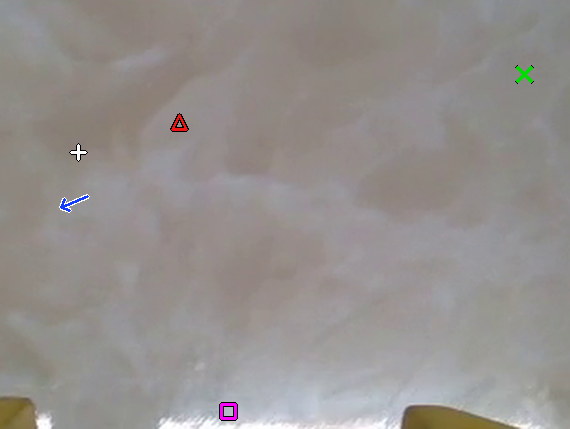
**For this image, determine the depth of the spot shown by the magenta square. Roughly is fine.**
The camera depth at the spot shown by the magenta square is 204 mm.

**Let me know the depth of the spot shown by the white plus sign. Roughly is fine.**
The spot shown by the white plus sign appears at a camera distance of 181 mm.

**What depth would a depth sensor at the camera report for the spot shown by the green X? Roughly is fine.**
The range from the camera to the spot shown by the green X is 188 mm.

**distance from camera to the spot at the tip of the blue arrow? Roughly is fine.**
Looking through the camera, the spot at the tip of the blue arrow is about 184 mm away.

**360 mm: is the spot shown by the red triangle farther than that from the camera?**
No

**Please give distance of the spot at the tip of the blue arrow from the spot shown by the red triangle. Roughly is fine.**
The estimated distance from the spot shown by the red triangle to the spot at the tip of the blue arrow is 38 mm.

